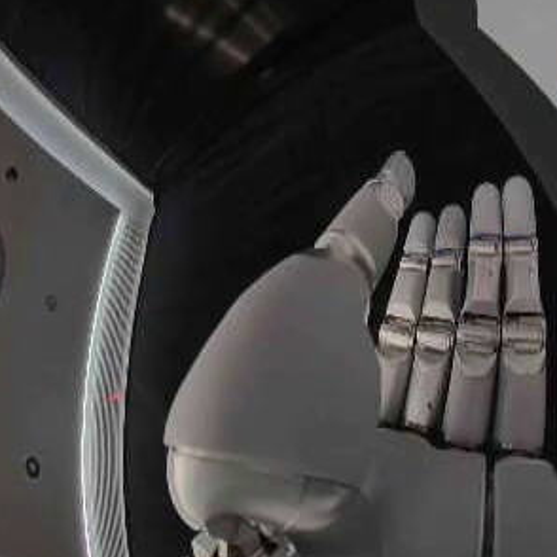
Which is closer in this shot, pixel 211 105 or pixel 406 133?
pixel 406 133

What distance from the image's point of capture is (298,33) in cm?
98.4

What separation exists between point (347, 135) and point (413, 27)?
536 mm

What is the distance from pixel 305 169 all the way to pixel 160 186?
1.147 meters

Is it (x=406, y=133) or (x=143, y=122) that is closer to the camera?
(x=406, y=133)

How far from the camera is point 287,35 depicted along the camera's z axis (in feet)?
3.256

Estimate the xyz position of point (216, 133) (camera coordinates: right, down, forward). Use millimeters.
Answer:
(-374, -646, 1393)

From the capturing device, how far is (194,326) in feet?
3.802

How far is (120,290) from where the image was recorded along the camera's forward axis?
1.466 m

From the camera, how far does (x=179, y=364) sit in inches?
46.45

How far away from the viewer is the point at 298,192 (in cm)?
94.5

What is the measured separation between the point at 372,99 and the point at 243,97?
27.70 inches

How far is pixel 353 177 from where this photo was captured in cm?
80.7

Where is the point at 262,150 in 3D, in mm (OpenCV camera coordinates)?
(-88, -463, 1141)

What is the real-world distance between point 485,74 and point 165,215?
1.672 metres

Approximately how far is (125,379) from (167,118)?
1203mm

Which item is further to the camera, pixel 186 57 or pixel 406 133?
pixel 186 57

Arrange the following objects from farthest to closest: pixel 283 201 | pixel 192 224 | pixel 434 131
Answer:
pixel 192 224
pixel 283 201
pixel 434 131

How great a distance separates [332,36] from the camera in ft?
3.243

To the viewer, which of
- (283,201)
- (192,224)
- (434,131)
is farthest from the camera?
(192,224)

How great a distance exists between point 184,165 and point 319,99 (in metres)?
0.931

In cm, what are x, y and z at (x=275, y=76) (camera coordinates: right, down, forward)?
(-5.4, -80.1, 115.9)

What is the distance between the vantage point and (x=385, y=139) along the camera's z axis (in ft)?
2.498
